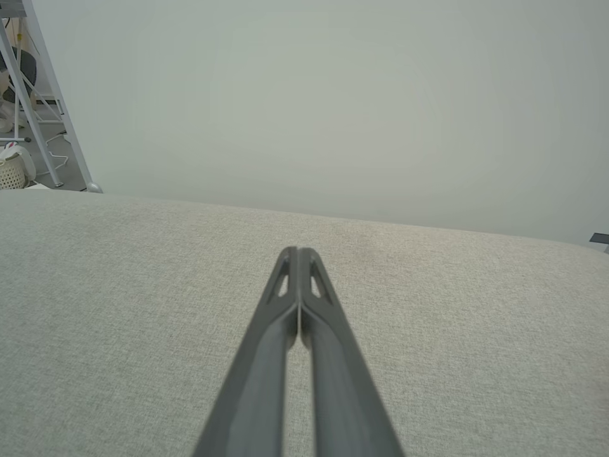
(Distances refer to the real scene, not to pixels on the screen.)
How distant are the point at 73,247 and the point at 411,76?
0.52m

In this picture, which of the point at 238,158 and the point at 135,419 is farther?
the point at 238,158

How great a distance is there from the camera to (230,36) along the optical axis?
503mm

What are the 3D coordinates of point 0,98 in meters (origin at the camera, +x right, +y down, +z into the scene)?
(-1.933, -0.833, 1.803)

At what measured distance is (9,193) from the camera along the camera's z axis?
1.560ft

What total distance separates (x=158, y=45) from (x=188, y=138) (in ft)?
0.56

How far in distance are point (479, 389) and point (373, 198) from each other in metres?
0.42

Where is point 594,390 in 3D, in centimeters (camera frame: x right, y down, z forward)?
(21.5, 12.0, 23.2)

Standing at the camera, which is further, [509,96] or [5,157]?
[5,157]

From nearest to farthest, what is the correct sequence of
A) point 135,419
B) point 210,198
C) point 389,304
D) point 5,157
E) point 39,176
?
point 135,419 → point 389,304 → point 210,198 → point 5,157 → point 39,176

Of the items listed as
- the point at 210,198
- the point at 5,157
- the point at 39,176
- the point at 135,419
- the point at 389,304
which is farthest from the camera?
the point at 39,176

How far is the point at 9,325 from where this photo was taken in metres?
0.25

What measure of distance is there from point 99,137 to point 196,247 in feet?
1.73

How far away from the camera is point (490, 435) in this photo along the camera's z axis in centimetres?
20.2

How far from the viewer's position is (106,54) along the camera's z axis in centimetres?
56.4

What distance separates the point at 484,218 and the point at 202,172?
56.3 centimetres

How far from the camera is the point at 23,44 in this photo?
179.1cm

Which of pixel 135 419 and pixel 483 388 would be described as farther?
pixel 483 388

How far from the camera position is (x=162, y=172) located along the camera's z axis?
0.69 metres

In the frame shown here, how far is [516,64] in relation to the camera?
447mm

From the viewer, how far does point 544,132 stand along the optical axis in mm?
488

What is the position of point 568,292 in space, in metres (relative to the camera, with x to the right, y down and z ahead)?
(0.266, 0.065, 0.323)

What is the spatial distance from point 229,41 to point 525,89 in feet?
1.52
